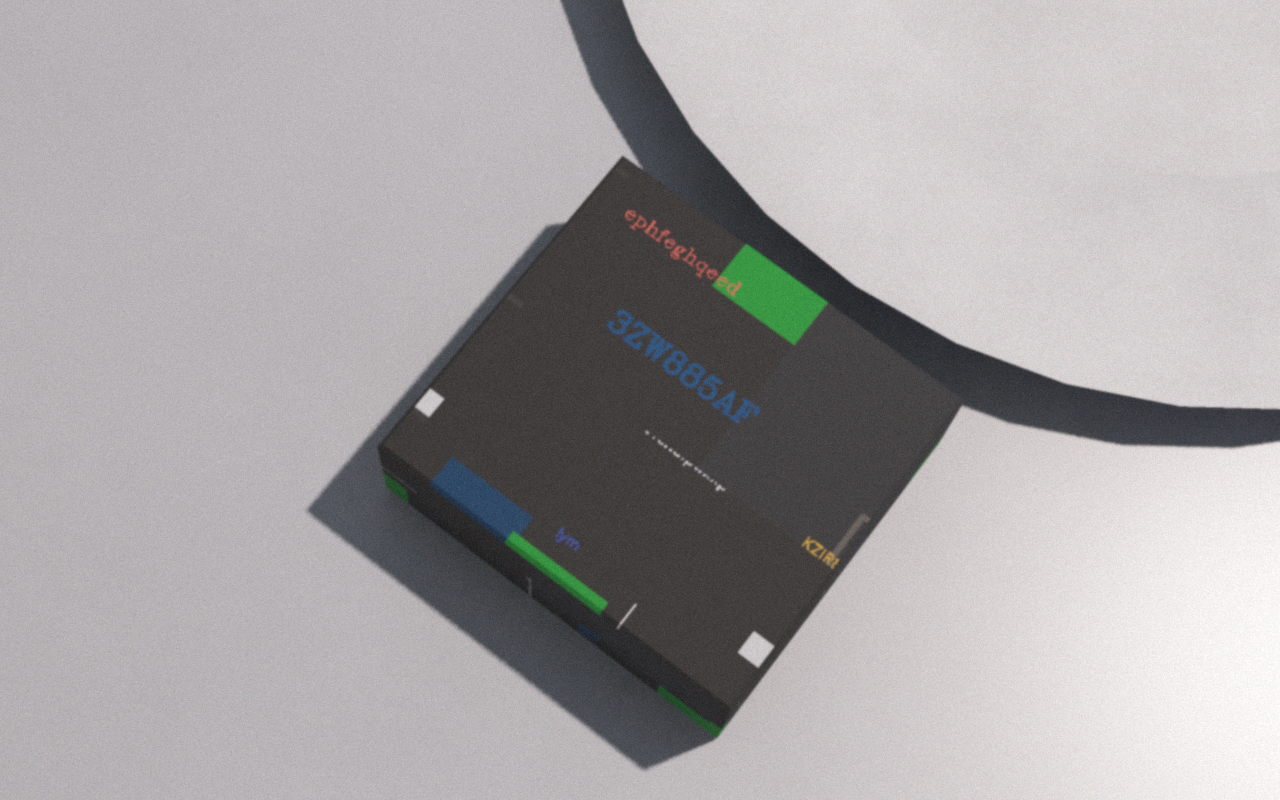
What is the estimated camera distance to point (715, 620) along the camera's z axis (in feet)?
1.26

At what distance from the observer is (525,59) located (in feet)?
1.46

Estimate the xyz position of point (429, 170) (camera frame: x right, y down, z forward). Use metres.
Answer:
(-0.041, -0.045, 0.436)

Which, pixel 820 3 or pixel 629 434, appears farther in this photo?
pixel 820 3

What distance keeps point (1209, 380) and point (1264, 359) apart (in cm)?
1.2

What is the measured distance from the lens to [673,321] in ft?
1.31

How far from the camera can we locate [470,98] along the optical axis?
44.1 centimetres

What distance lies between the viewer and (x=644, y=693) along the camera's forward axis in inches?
16.00

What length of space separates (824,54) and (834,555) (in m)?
0.11

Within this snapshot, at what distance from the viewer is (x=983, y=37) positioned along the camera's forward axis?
447mm

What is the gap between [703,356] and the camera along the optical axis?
398mm

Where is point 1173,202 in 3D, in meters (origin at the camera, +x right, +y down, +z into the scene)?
(0.104, -0.039, 0.435)

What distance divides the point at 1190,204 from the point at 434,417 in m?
0.15

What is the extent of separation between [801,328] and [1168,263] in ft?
0.25

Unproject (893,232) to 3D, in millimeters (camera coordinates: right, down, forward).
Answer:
(48, -32, 421)

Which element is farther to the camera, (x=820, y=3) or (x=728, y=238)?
(x=820, y=3)

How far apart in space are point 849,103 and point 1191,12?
0.249ft

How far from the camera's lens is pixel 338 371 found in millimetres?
423

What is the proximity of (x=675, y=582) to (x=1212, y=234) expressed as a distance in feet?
0.43

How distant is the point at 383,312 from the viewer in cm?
42.7
